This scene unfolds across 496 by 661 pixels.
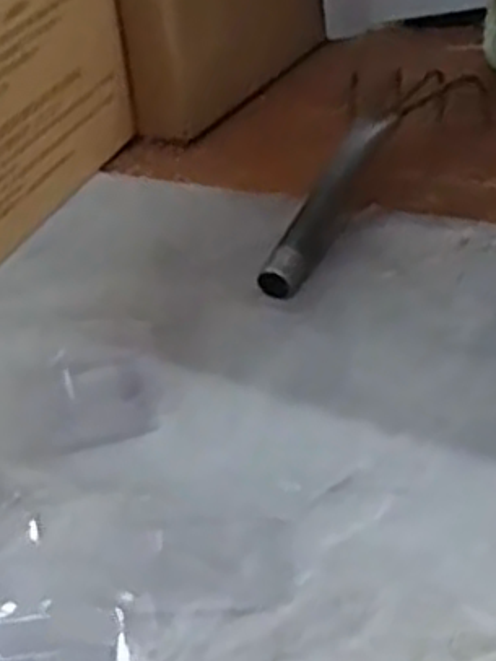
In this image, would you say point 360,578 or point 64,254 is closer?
point 360,578

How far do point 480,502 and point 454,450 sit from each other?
37 millimetres

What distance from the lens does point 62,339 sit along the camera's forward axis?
656 mm

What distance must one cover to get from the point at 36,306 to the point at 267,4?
1.496ft

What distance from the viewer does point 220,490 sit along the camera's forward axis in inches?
21.62

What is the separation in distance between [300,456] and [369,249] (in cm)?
20.3

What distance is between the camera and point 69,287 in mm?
717

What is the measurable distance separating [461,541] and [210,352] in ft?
0.658

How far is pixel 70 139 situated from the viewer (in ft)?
2.685

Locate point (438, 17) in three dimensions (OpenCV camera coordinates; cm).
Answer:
(20.3, -33.4, 110.3)

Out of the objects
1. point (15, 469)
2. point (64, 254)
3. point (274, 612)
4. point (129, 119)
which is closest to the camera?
point (274, 612)

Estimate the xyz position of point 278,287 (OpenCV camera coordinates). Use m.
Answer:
(0.020, -0.028, 0.677)

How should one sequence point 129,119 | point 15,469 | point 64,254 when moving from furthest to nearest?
point 129,119, point 64,254, point 15,469

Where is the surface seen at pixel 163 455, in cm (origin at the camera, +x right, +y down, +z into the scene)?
(-4.6, 6.7, 57.5)

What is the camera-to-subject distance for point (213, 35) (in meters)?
0.921

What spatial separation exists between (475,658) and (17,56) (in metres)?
0.516

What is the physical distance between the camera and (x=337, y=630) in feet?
1.547

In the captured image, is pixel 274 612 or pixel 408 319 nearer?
pixel 274 612

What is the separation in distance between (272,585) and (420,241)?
30.3 centimetres

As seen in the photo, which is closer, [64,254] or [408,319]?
[408,319]

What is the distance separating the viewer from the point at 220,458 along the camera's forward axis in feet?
1.867

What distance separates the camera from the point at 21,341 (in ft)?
2.184

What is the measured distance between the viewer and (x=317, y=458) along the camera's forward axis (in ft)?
1.826
